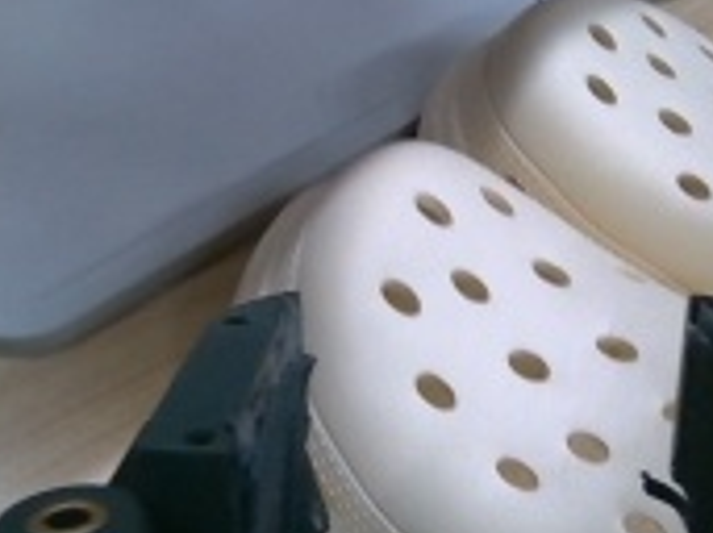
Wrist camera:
Find the difference in distance from the camera, point [523, 181] versus point [431, 289]. Give it in centimetres. Reply in plain English.
4.4 cm.
Find the difference in distance from the camera, point [285, 106] versus point [139, 260]. Give it in centimetres. Reply in plain English.
4.2 cm.
Find the difference in distance from the camera, point [131, 172] versus point [469, 235]. Give it in centimetres. Reply in plain English.
4.9 cm.
From where this photo was taken, how far away is point [564, 497]? Give it in centimetres. Reply in plain English.
I'd say 17.3 cm.
how far away is point [523, 181] from point [469, 235]
Give it in centimetres. Reply in plain English.
I'd say 4.1 cm.
